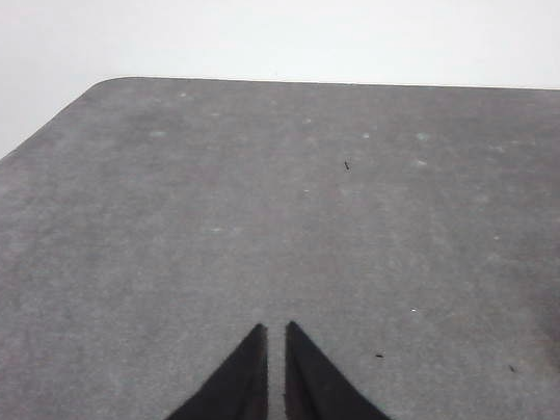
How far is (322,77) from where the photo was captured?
0.708m

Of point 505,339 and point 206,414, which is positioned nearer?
point 206,414

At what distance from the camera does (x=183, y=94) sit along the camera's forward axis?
0.663 m

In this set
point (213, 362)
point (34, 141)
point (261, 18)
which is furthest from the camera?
point (261, 18)

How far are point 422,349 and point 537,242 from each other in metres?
0.162

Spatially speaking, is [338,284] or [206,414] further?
[338,284]

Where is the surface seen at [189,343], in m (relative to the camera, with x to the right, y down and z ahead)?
(-0.052, 0.077, 0.271)

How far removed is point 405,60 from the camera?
694 millimetres

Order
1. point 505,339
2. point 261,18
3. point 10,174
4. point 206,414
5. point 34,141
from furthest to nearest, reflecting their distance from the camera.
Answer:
point 261,18 → point 34,141 → point 10,174 → point 505,339 → point 206,414

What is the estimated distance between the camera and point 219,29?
0.675 meters

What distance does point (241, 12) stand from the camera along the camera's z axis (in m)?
0.664

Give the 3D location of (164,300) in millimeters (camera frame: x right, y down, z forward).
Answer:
(-74, 59, 302)

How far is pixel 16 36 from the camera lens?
0.677 metres

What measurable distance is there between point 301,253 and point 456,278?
0.110 metres

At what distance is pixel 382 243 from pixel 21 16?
1.993 ft

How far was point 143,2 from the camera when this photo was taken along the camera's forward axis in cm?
65.7

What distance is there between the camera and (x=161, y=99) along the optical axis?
0.640 meters

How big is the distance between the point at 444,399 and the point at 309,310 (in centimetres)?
9.3

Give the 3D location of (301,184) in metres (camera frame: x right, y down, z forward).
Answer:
(0.020, -0.024, 0.443)

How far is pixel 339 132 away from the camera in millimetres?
554

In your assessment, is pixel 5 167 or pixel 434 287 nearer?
pixel 434 287

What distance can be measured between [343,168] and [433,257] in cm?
15.4

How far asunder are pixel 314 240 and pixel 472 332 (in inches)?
5.13
